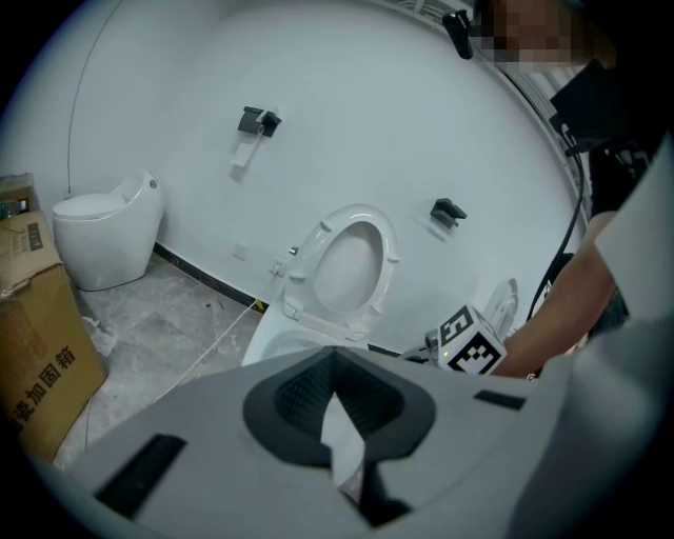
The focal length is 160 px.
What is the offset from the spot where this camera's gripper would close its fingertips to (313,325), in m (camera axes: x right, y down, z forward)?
(-0.084, 0.137, 0.400)

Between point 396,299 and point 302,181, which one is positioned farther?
point 396,299

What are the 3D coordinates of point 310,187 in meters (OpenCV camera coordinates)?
(-0.135, -0.423, 0.766)

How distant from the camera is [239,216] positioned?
2.630 ft

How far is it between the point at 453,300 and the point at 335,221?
1032 mm

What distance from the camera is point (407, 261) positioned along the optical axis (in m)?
0.888

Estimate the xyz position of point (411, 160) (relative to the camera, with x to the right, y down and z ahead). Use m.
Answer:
(0.410, -0.595, 0.720)

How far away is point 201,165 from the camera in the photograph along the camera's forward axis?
0.698m

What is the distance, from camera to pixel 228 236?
0.834 m

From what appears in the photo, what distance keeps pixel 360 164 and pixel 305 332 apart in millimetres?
819

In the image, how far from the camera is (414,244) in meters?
0.860

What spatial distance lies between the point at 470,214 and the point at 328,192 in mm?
896

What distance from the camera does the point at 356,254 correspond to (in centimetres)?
56.9

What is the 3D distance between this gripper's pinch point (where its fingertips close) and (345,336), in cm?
45.5

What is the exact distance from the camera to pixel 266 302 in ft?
3.128

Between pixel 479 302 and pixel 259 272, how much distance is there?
1.611 metres

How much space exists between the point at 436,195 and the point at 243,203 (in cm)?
109.7

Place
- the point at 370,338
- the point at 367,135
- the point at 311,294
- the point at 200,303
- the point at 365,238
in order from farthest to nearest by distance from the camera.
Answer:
the point at 370,338 → the point at 200,303 → the point at 367,135 → the point at 365,238 → the point at 311,294

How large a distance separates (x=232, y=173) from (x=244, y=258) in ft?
1.665

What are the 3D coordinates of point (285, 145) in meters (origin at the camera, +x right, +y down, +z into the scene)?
(-0.266, -0.655, 0.695)

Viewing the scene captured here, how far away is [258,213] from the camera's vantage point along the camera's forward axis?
799mm

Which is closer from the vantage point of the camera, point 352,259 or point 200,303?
point 352,259

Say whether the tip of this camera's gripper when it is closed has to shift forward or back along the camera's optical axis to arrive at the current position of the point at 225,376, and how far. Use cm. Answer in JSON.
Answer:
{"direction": "back", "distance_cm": 5.1}

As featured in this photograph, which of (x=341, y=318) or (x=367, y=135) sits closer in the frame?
(x=341, y=318)

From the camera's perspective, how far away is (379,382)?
66 mm

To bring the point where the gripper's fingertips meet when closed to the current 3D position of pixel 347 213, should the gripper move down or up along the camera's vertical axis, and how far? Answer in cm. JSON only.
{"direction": "up", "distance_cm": 23.8}

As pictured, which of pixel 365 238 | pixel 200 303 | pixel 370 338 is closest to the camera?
pixel 365 238
